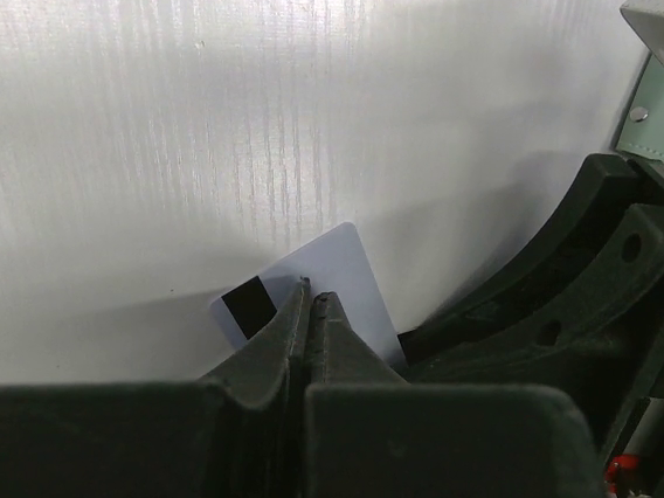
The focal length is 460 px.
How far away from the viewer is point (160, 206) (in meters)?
0.12

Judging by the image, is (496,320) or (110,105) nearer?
(110,105)

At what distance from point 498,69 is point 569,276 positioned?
7.5 cm

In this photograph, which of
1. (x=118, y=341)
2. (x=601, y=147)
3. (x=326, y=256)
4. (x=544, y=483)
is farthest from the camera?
(x=601, y=147)

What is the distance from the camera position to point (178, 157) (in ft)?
0.39

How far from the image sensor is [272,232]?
0.456 feet

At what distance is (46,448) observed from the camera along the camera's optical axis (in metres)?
0.03

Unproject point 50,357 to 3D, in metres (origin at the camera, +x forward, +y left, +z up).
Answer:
(0.123, 0.075, -0.029)

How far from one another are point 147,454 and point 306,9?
0.12 m

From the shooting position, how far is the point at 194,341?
0.460 ft

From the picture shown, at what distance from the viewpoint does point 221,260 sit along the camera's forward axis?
135 mm

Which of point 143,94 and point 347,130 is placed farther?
point 347,130

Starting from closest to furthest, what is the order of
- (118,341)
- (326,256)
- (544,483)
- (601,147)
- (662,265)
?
1. (544,483)
2. (662,265)
3. (118,341)
4. (326,256)
5. (601,147)

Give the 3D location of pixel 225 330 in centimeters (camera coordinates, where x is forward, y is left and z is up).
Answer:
(14.3, 3.3, -2.5)

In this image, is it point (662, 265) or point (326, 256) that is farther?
point (326, 256)

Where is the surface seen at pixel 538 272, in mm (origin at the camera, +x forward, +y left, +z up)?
(156, -71, -8)

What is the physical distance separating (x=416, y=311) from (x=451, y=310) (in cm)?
1.4

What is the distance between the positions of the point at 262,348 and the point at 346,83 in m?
0.08

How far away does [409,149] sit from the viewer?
15.1 cm

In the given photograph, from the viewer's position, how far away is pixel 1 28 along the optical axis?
0.10m

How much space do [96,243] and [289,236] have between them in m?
0.05

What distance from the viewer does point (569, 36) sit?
165mm

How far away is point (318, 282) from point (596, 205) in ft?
0.30
